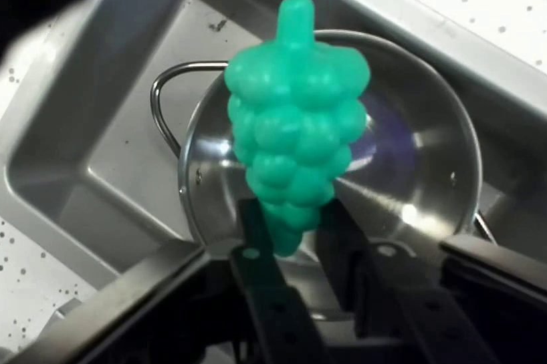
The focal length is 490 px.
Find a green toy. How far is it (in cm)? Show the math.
Pixel: (295, 78)
Opposite edges: (227, 67), (344, 171)
Size in pixels = √((344 - 227)² + (171 - 67)²) = 157 px
True size ≈ 4.8 cm
Depth = focal length · true size / size in pixels = 490 · 4.8 / 157 = 15.0 cm
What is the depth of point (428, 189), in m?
0.210
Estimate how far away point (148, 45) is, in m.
0.289
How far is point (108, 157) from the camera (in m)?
0.305
